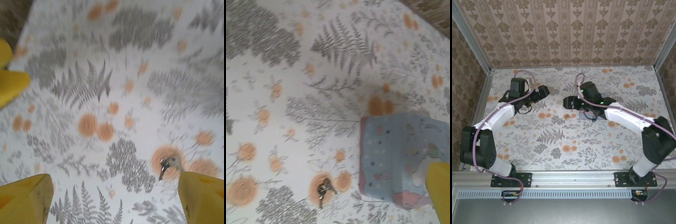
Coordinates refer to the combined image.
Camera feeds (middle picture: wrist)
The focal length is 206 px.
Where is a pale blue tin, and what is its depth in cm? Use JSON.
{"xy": [405, 160], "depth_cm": 27.4}
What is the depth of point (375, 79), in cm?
38.4
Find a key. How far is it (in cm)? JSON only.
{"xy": [324, 190], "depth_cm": 27.6}
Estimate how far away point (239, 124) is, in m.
0.219
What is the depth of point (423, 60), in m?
0.526
